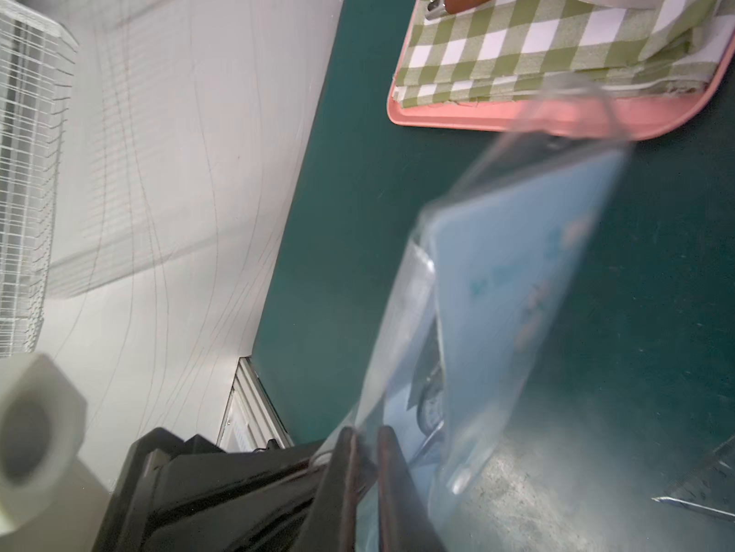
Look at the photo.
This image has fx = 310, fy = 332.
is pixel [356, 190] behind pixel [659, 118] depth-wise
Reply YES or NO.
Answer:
YES
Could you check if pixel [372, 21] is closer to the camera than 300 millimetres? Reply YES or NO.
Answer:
NO
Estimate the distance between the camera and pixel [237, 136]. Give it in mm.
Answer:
roughly 529 millimetres
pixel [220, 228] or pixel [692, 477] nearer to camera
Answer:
pixel [692, 477]
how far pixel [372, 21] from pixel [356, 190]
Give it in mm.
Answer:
roughly 257 millimetres
